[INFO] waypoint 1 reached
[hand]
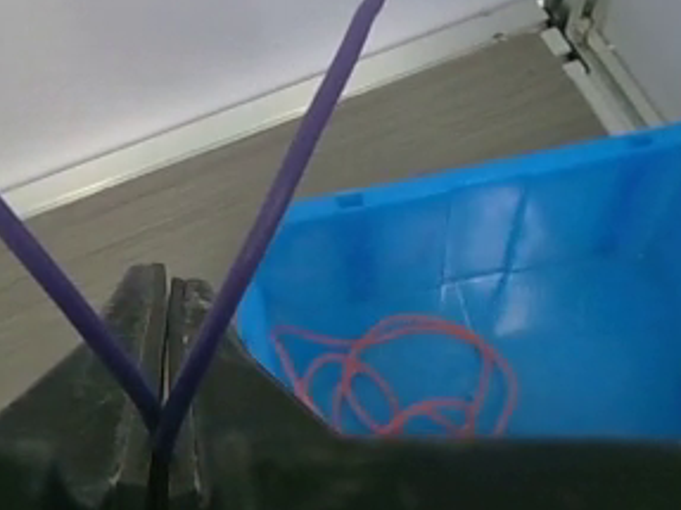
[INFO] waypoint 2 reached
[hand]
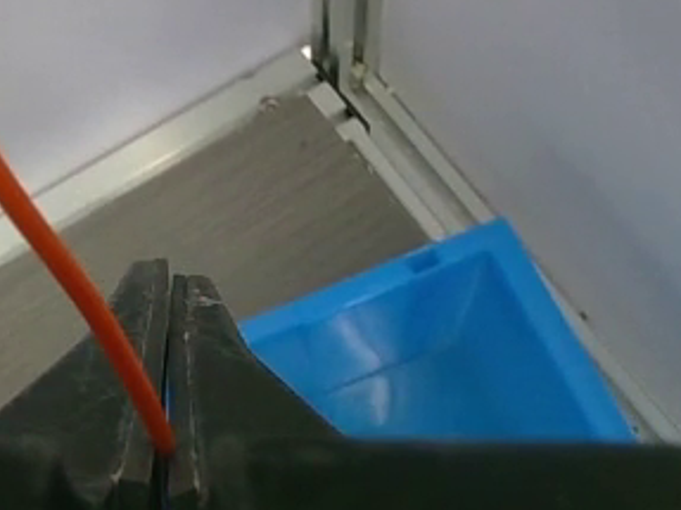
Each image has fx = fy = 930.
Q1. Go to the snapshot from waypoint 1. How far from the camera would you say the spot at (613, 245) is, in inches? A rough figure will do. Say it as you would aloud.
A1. twenty-one inches

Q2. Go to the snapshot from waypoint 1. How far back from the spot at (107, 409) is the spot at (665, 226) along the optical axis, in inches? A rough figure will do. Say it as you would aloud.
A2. seventeen inches

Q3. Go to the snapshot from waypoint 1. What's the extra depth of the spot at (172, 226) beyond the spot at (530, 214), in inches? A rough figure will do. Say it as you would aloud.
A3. four inches

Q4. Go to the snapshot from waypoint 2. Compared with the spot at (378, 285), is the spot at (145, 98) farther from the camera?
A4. yes

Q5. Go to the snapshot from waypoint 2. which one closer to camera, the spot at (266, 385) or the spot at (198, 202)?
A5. the spot at (266, 385)

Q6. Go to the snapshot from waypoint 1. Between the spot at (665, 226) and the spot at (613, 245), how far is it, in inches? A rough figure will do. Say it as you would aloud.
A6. one inch

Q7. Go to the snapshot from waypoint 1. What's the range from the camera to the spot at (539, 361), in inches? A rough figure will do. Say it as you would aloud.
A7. twenty inches

